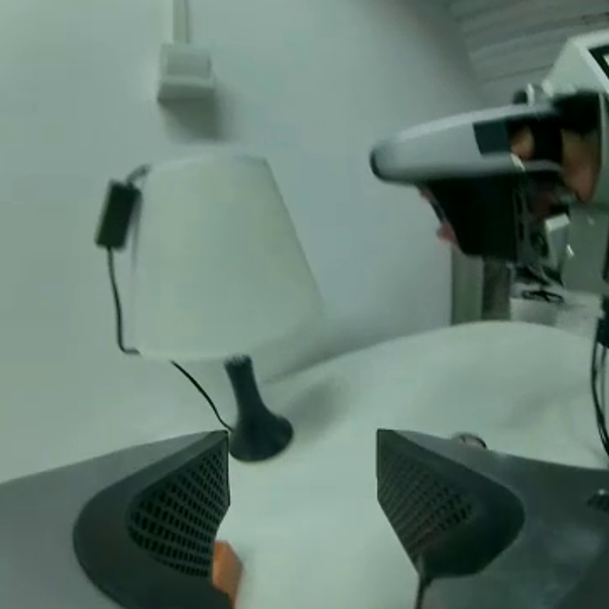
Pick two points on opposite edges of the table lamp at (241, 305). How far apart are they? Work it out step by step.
Physical size ≈ 19.3 cm
Edge pixels: (132, 318), (320, 297)
Apparent size = sqrt((320 - 132)^2 + (318 - 297)^2) = 189 px
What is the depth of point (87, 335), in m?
0.30
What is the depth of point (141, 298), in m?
0.22
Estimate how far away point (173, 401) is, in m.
0.39
